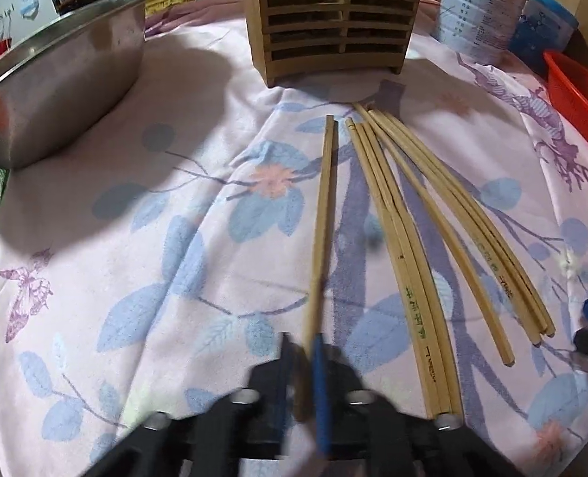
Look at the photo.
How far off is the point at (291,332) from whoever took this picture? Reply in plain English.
126 mm from the camera.
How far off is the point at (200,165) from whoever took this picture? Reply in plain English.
177 mm from the camera.
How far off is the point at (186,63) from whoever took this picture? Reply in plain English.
258 mm from the camera.
